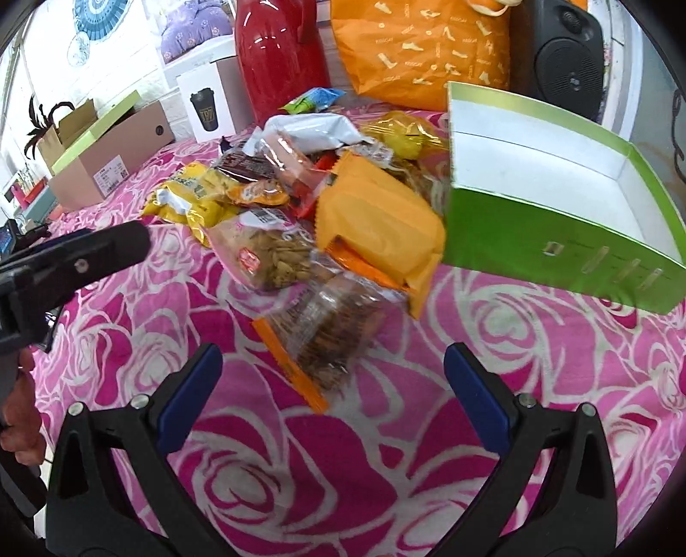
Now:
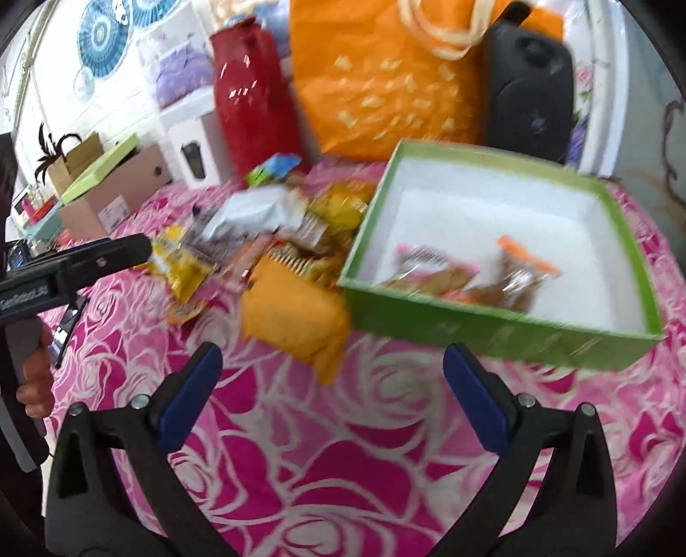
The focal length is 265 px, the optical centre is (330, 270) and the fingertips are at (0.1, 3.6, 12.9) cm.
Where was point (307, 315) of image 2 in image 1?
[408, 219]
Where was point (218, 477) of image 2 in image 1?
[290, 479]
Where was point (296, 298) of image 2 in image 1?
[394, 198]
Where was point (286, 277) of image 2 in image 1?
[378, 173]
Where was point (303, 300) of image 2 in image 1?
[402, 201]
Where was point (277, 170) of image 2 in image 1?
[319, 100]
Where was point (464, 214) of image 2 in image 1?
[514, 157]
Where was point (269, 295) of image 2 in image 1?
[359, 189]
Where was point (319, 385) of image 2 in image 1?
[414, 328]
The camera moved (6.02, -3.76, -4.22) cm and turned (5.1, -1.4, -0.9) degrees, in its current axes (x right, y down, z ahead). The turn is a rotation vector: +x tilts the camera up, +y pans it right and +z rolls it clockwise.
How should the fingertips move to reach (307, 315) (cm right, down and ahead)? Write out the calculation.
Match in image 1: (408, 219)
Lens distortion: small
Corrected for the turn = (408, 219) rotated by (-5.1, 1.4, 0.9) degrees = (415, 244)
Shift in x = 415 - 307 = 108 px
Pixels from centre = 415 - 330 = 85 px
Depth = (focal length × move right - pixels from centre × move ahead) / shift = (265 × 6.02 - 85 × (-4.22)) / 108 = (1595.3 - (-358.7)) / 108 = 1954 / 108 = 18.1 cm
Right of the camera = (x - centre x) × depth / focal length = (307 - 330) × 18.1 / 265 = -1.6 cm
Down from the camera = (y - centre y) × depth / focal length = (315 - 270) × 18.1 / 265 = 3.1 cm
From the fingertips = (right, down, depth) - fingertips = (-1.6, 3.1, 18.1) - (0.1, 3.6, 12.9) = (-1.7, -0.5, 5.2) cm
Is that point where the fingertips would close? no
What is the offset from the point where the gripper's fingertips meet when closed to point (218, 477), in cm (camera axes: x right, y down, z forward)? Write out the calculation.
Match in image 1: (290, 479)
Lens distortion: too large to triangulate
Depth by eye ≈ 13.3 cm
Right of the camera ≈ -8.1 cm
Down from the camera ≈ 15.0 cm
From the fingertips = (right, down, depth) - fingertips = (-8.1, 15.0, 13.3) - (0.1, 3.6, 12.9) = (-8.2, 11.4, 0.4) cm
Is that point where the fingertips would close? no
